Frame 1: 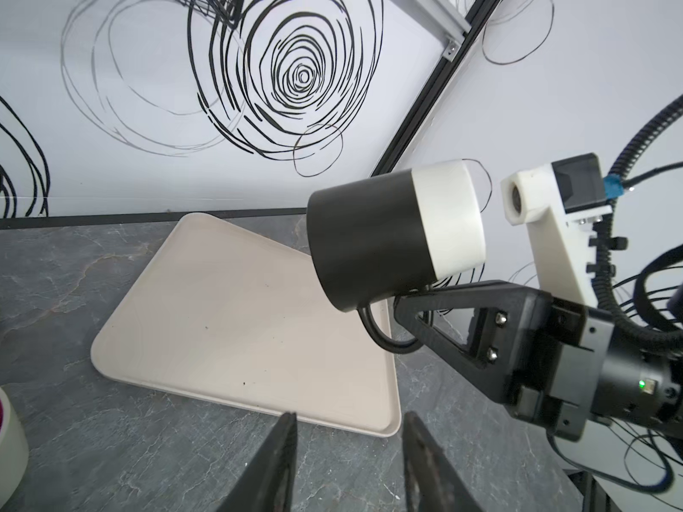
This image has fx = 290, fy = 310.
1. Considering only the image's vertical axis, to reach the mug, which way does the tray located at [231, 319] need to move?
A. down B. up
B
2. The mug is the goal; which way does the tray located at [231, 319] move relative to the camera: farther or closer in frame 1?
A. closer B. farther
A
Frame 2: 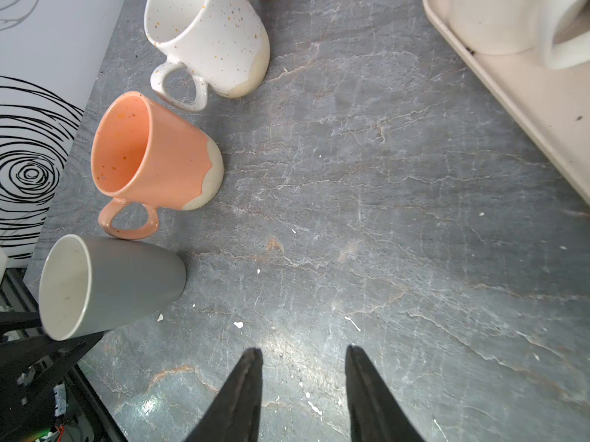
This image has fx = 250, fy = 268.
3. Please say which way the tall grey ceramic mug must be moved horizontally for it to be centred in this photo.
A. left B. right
B
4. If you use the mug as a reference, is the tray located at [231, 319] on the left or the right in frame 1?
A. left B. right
A
